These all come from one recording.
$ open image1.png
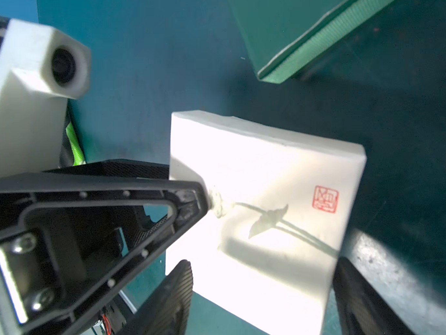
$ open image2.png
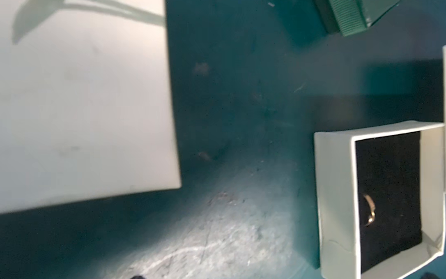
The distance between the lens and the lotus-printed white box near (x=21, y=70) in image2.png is 0.09 m.
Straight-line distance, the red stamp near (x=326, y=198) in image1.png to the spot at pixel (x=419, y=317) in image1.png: 0.08 m.
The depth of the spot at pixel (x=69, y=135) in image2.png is 0.09 m.
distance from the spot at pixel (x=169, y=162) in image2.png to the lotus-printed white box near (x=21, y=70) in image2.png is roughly 0.05 m
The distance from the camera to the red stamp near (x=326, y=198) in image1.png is 0.08 m.
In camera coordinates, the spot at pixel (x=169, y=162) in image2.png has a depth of 0.10 m.
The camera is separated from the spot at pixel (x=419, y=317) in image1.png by 0.09 m.
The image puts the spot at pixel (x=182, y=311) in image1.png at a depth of 0.09 m.
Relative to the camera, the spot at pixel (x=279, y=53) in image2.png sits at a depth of 0.15 m.
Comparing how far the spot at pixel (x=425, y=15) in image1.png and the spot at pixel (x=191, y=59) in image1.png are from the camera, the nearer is the spot at pixel (x=425, y=15) in image1.png.
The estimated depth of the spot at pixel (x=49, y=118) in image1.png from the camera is 0.13 m.
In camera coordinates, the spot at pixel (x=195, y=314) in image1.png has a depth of 0.22 m.
